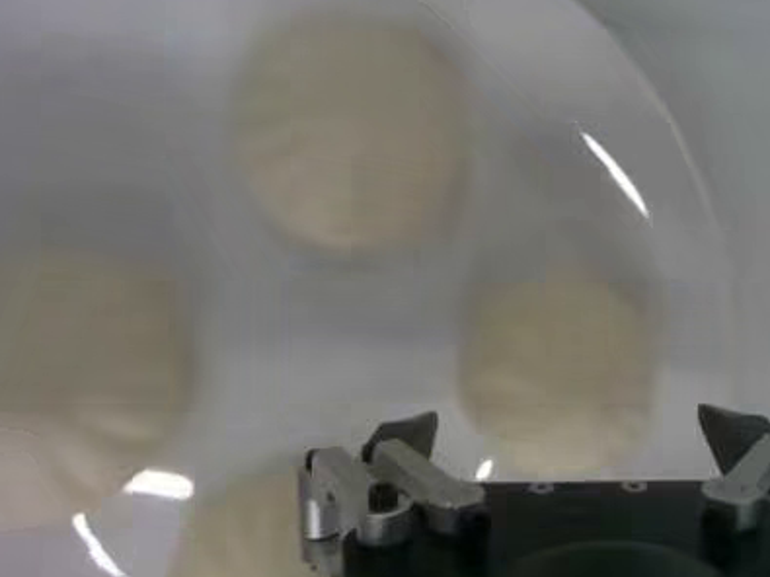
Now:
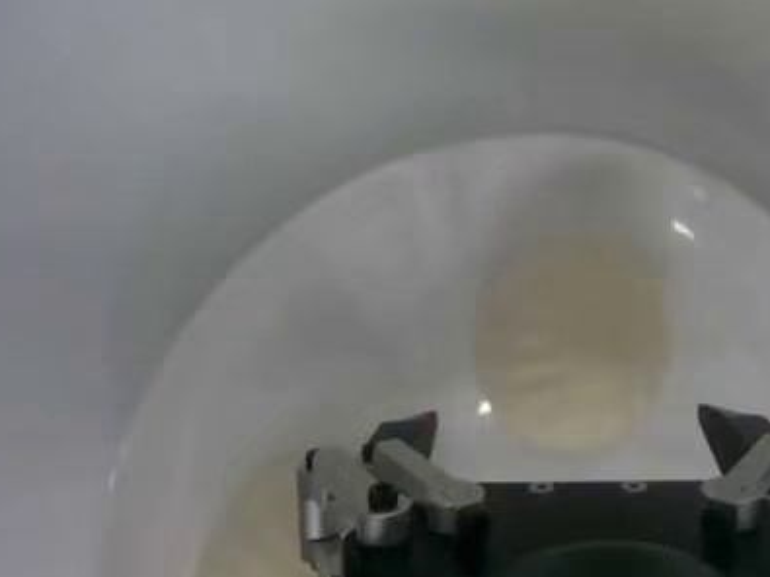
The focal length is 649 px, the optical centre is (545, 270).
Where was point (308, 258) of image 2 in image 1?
[5, 15]
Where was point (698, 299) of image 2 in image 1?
[499, 90]
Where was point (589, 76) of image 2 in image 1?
out of view
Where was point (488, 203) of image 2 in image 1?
out of view
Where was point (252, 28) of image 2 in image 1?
out of view
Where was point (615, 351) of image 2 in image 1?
[402, 145]
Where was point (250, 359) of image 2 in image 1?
out of view
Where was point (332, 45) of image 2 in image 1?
out of view
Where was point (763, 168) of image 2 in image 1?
out of view
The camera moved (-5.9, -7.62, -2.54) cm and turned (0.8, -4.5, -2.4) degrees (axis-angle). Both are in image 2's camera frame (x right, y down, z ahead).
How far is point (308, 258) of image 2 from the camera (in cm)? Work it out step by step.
Match in image 1: (5, 15)
Lens distortion: small
Corrected for the turn = (5, 15) rotated by (-0.8, 4.5, 2.4) degrees = (99, 20)
Disparity in y = 20 − 258 = -238 px
Pixels from centre = 20 − 270 = -250 px
Depth = (focal length × move down − pixels from centre × move ahead) ÷ disparity = (649 × (-7.62) − (-250) × (-2.54)) ÷ (-238) = (-4945.38 − 635) ÷ (-238) = -5580.38 ÷ (-238) = 23.4 cm
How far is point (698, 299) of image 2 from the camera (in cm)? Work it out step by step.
Match in image 1: (499, 90)
Lens distortion: small
Corrected for the turn = (499, 90) rotated by (-0.8, 4.5, 2.4) degrees = (557, 99)
Disparity in y = 99 − 299 = -200 px
Pixels from centre = 99 − 270 = -171 px
Depth = (focal length × move down − pixels from centre × move ahead) ÷ disparity = (649 × (-7.62) − (-171) × (-2.54)) ÷ (-200) = (-4945.38 − 434.34) ÷ (-200) = -5379.72 ÷ (-200) = 26.9 cm
